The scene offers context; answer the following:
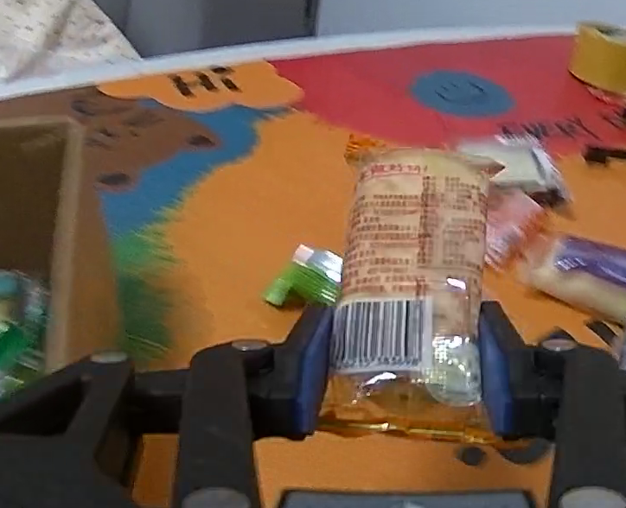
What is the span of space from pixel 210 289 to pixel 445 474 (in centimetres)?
15.5

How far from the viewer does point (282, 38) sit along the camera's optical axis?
2173mm

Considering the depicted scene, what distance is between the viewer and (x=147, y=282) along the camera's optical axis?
0.344 m

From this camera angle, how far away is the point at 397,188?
0.563 feet

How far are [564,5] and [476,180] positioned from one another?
1139 mm

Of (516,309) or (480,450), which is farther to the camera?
(516,309)

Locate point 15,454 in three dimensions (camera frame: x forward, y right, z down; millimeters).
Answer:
(69, -36, 25)

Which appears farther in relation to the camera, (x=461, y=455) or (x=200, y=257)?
(x=200, y=257)

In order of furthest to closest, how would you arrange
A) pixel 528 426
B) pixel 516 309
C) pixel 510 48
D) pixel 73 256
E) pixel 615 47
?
pixel 510 48 > pixel 615 47 > pixel 516 309 > pixel 73 256 > pixel 528 426

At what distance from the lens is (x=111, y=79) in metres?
0.516

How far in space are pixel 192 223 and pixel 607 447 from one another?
13.10 inches

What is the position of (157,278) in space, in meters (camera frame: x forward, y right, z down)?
(0.345, -0.085, 0.015)

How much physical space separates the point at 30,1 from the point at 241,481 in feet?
3.282

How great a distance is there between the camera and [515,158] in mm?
418

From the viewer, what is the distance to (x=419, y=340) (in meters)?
0.143

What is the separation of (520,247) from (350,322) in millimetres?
250

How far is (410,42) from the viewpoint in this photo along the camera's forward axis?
0.633 m

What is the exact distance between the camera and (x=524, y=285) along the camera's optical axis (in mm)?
358

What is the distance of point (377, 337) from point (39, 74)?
2.994 feet

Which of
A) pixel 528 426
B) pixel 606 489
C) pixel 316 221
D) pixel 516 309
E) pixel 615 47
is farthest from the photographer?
pixel 615 47

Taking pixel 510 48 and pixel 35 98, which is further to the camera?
pixel 510 48

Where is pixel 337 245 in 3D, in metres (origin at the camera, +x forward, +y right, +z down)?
(0.379, 0.014, -0.005)

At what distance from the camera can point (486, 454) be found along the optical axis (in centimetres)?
27.4
